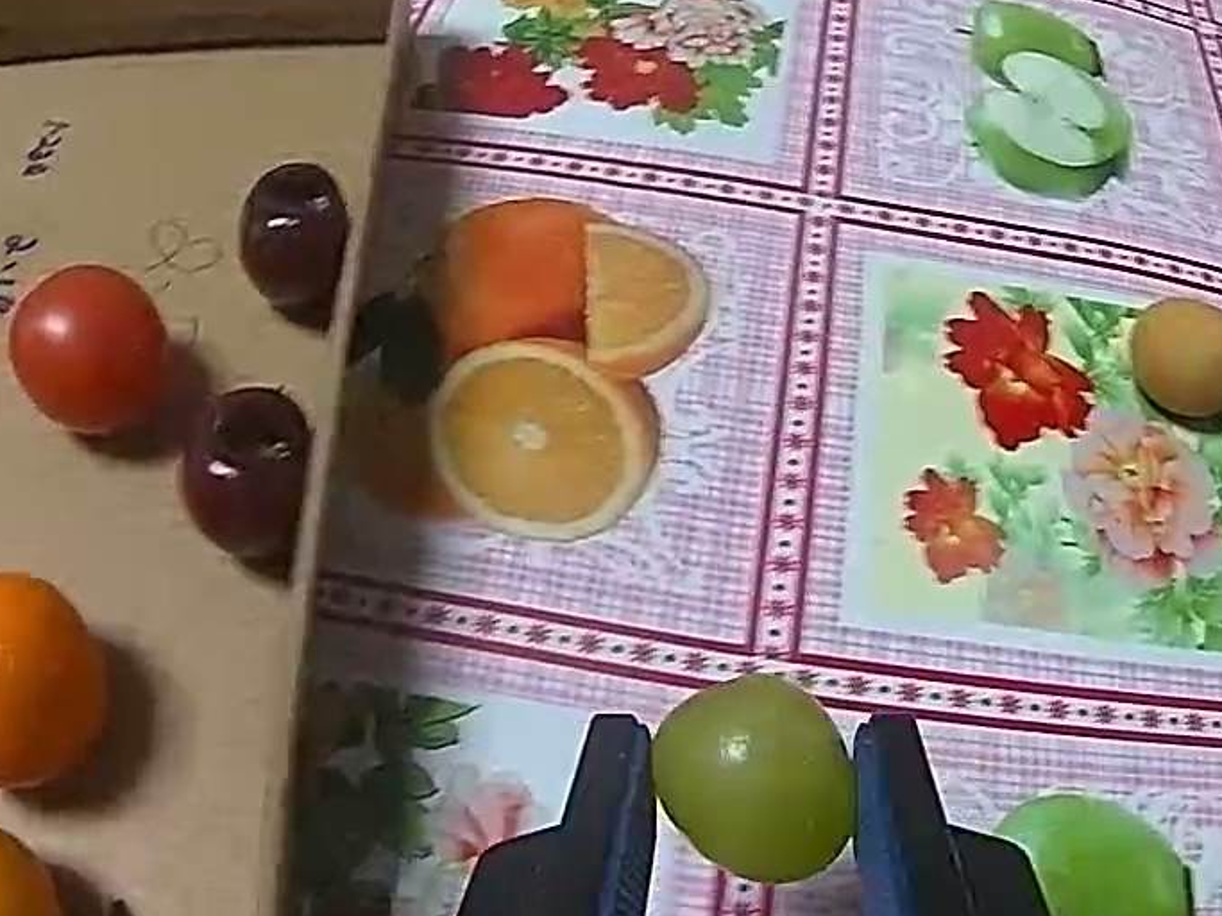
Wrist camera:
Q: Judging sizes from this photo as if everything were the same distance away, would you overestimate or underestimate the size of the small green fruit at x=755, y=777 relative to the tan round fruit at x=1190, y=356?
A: overestimate
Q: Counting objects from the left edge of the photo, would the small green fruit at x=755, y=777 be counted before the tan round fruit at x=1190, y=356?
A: yes
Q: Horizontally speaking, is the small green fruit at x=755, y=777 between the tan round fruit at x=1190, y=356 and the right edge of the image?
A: no
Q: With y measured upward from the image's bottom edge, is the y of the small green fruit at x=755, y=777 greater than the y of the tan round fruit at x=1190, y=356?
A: no
